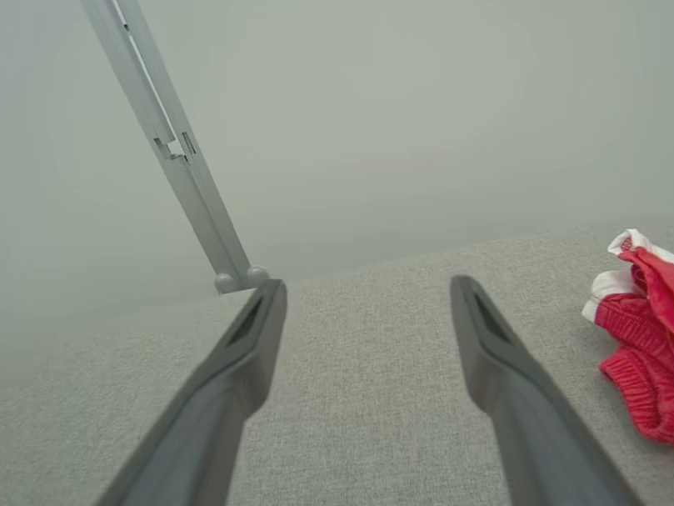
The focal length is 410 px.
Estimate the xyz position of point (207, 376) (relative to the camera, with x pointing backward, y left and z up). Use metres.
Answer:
(-0.078, 0.024, -0.023)

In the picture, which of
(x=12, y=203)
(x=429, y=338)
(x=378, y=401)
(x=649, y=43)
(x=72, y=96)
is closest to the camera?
(x=378, y=401)

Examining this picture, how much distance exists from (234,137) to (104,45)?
225 millimetres

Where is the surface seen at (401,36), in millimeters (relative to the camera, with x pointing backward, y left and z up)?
(-578, -93, 307)

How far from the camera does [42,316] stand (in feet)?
2.893

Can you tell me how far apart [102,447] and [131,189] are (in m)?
0.529

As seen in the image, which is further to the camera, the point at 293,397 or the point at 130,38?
the point at 130,38

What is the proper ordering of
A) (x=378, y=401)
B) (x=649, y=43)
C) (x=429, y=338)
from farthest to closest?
(x=649, y=43)
(x=429, y=338)
(x=378, y=401)

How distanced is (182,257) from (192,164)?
188 mm

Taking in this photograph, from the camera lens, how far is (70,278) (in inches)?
32.65

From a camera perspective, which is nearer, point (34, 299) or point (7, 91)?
point (7, 91)

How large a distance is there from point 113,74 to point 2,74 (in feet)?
0.607

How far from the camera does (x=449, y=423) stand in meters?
0.247

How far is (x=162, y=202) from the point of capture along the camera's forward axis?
737 mm

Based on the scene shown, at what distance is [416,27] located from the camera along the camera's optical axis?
0.571 meters

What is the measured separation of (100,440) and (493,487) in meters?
0.278

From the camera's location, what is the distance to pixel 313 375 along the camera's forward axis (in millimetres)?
310

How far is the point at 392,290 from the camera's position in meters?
0.392

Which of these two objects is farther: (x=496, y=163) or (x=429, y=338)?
(x=496, y=163)

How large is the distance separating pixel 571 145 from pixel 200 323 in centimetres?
60.1

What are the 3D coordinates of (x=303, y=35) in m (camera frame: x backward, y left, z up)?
(-0.588, 0.046, 0.310)

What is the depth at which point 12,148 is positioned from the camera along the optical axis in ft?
2.316

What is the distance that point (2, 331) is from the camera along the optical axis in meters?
0.905
